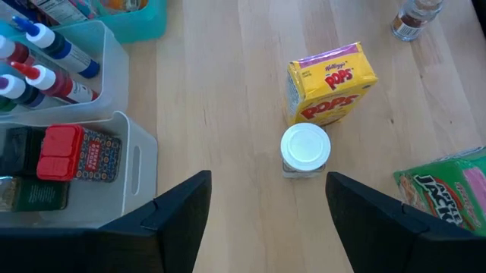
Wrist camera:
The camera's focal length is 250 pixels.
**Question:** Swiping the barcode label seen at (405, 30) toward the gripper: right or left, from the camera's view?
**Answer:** left

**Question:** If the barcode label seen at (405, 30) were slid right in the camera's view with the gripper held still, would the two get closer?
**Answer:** no

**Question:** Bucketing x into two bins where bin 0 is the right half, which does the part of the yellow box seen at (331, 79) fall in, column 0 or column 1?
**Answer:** column 0

